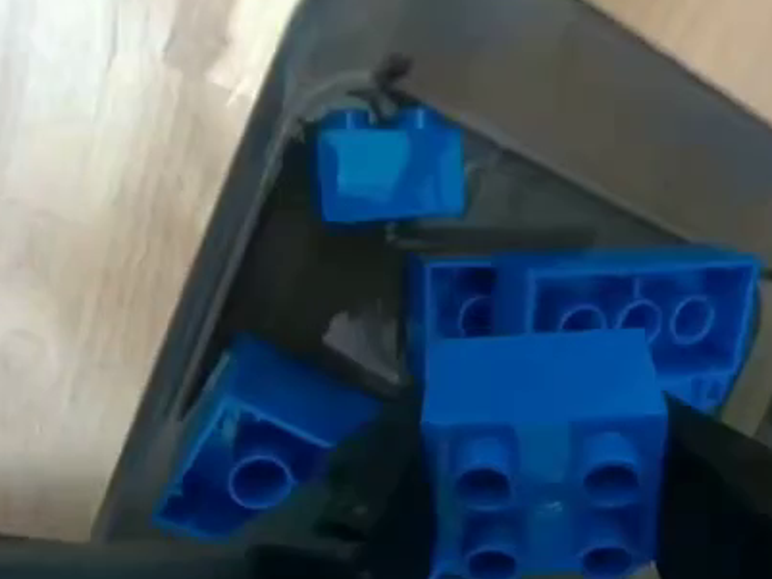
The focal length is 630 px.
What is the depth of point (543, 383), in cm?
8.8
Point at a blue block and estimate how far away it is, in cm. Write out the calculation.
Position in the image: (543, 404)
Endpoints: (541, 335), (549, 571)
Span in pixels = √((549 - 541)² + (571 - 335)²) = 236 px
True span ≈ 3.4 cm
Depth = focal length · true span / span in pixels = 630 · 3.4 / 236 = 9.1 cm
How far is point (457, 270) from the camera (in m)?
0.15
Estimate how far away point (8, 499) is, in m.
0.15
